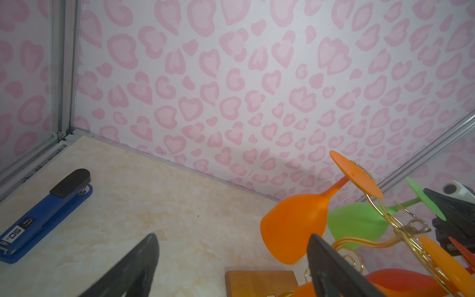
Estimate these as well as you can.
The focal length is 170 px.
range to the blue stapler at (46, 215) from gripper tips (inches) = 14.2
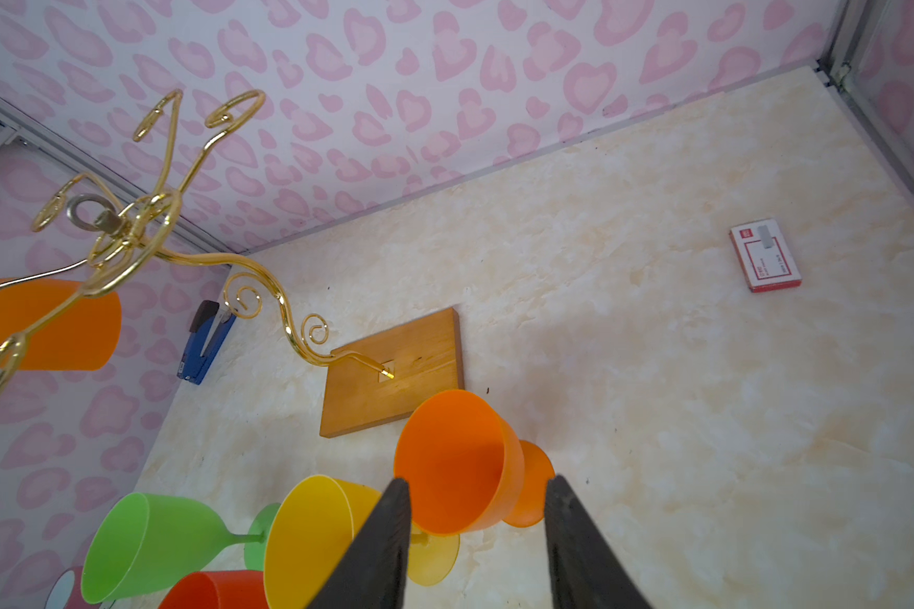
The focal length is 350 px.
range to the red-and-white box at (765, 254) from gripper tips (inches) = 15.8
